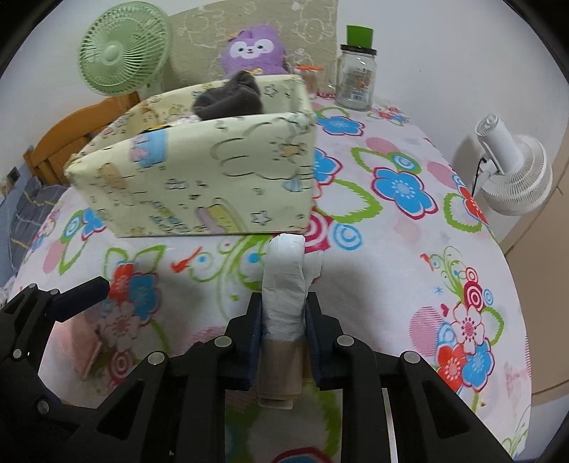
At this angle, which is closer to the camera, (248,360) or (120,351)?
(248,360)

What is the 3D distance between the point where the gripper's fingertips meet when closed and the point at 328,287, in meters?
0.036

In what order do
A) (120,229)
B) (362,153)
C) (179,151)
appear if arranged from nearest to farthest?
(179,151) < (120,229) < (362,153)

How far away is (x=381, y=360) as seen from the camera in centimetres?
6.8

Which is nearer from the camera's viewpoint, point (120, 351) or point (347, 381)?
point (347, 381)

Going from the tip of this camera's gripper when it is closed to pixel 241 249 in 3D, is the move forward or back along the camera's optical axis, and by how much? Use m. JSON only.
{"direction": "forward", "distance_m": 0.042}

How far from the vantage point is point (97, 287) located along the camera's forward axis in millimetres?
117

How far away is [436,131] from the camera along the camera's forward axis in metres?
0.476

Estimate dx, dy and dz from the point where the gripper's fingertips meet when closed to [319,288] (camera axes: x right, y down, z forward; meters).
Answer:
(0.025, -0.006, 0.019)

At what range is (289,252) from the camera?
0.122 m

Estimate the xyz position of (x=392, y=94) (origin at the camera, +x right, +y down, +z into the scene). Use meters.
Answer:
(0.290, -0.393, 0.426)

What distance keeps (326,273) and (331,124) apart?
0.889ft

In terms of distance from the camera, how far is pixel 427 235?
0.564ft

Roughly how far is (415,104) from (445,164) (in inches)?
13.05

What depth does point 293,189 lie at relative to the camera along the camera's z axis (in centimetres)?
13.5

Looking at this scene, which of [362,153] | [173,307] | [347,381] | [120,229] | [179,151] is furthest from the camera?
[362,153]

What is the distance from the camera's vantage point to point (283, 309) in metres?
0.108

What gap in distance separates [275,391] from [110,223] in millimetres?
195

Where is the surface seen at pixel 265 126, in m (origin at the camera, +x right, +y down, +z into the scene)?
(-0.009, -0.060, 0.100)

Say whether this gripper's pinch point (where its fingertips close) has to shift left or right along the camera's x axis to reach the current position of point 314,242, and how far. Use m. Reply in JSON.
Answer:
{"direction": "right", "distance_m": 0.024}

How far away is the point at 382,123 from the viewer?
330 millimetres

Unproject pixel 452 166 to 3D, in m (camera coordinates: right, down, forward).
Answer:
(0.583, -0.267, 0.550)

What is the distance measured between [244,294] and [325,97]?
1.586ft

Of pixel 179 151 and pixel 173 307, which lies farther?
pixel 173 307

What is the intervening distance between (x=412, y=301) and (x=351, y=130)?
0.909 ft

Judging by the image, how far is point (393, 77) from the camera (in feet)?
1.266

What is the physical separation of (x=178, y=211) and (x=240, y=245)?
0.056 meters
